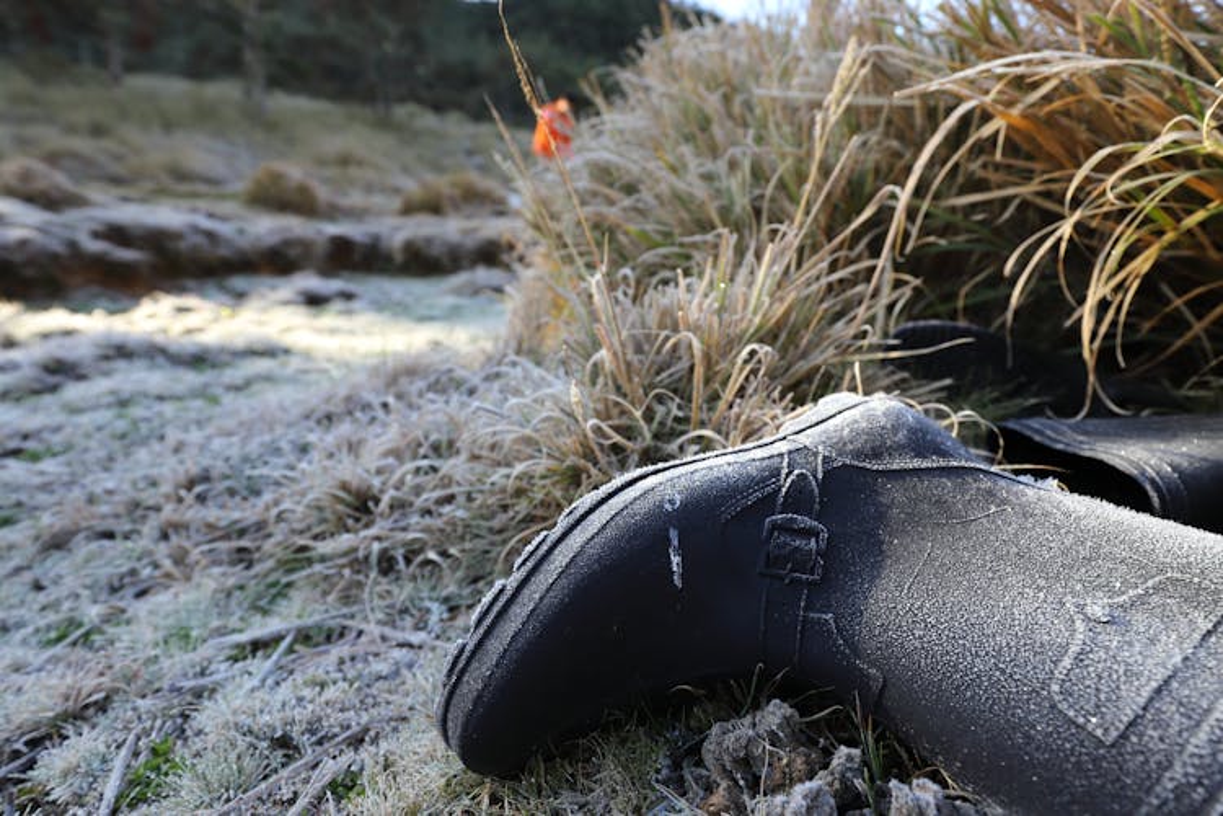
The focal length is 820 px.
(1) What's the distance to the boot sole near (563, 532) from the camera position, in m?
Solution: Its depth is about 0.424m.
